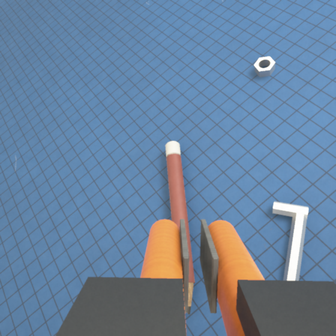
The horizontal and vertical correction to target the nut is 6.0 centimeters to the right and 9.9 centimeters up.
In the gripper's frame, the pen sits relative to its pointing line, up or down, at 0.4 centimeters up.
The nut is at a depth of 22.6 centimeters.
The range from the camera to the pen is 19.1 centimeters.
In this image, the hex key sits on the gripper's right.
